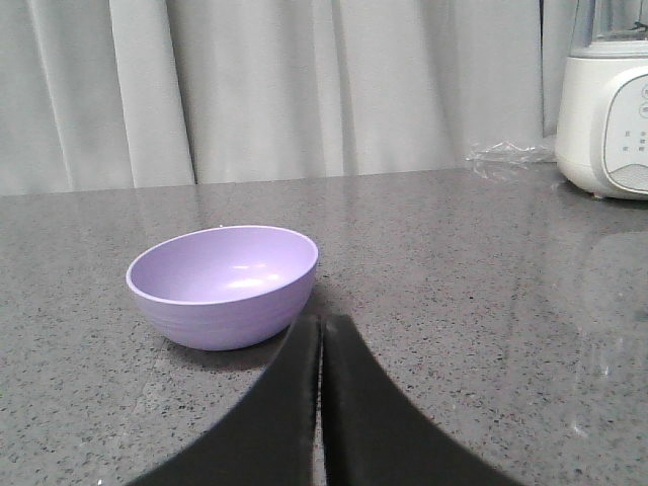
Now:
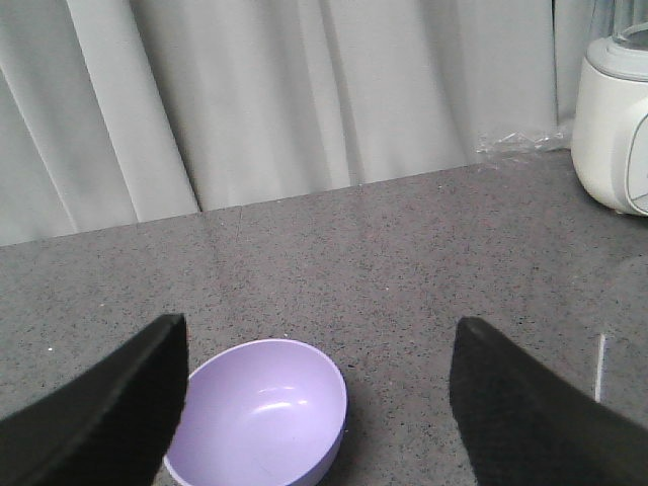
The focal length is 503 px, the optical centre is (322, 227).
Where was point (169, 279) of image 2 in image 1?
[156, 222]
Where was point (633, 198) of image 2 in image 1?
[610, 172]
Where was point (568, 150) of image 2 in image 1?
[552, 160]
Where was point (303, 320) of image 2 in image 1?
hidden
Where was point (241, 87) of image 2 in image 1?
[251, 68]
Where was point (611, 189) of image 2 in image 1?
[589, 167]
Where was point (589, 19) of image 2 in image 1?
[574, 39]
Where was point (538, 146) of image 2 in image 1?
[524, 157]
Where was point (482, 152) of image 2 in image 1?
[472, 160]
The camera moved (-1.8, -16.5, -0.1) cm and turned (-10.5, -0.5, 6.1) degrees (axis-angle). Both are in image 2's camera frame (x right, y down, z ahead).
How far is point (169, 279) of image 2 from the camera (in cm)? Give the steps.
Same point in image 1: (156, 222)
Lens distortion: small
Without the rotation = (156, 222) rotated by (10.5, 0.5, -6.1) degrees = (154, 147)
Parallax in y = 147 - 279 = -132 px
Pixels from centre = 147 - 227 = -80 px
Depth = (focal length * move down - pixels from centre * move ahead) / parallax = (503 * (-16.5) - (-80) * (-0.1)) / (-132) = (-8299.5 - 8) / (-132) = -8307.5 / (-132) = 62.9 cm
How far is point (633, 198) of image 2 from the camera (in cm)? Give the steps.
Same point in image 1: (610, 172)
Lens distortion: small
Without the rotation = (610, 172) rotated by (10.5, 0.5, -6.1) degrees = (616, 43)
Parallax in y = 43 - 198 = -155 px
Pixels from centre = 43 - 227 = -184 px
Depth = (focal length * move down - pixels from centre * move ahead) / parallax = (503 * (-16.5) - (-184) * (-0.1)) / (-155) = (-8299.5 - 18.4) / (-155) = -8317.9 / (-155) = 53.7 cm
